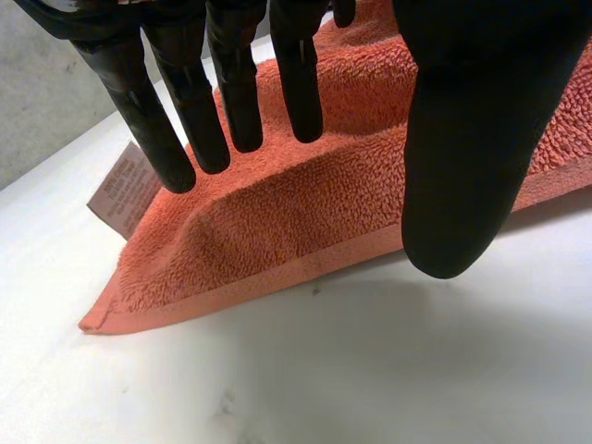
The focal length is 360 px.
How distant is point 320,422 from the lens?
0.128m

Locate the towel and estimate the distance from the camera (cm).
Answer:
[305, 204], 18.1 cm

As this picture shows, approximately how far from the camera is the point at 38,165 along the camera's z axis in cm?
64.5

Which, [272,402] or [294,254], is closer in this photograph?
[272,402]

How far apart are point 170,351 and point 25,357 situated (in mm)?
109

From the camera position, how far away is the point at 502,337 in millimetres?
127

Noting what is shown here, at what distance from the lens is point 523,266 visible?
5.65 inches

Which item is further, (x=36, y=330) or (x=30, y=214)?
(x=30, y=214)

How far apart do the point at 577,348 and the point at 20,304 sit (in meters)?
0.330

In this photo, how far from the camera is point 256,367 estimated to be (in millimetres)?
153

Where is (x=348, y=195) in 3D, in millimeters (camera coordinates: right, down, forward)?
(25, -14, 175)

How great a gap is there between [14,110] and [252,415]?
2.391 feet

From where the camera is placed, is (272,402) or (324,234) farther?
(324,234)

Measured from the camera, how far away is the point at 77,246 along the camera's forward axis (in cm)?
30.8

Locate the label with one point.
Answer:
(121, 190)

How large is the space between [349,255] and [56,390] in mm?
165

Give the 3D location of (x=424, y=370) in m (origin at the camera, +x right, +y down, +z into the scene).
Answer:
(0.045, 0.052, 0.128)

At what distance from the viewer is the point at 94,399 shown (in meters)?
0.172

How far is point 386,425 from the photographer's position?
12.0 centimetres
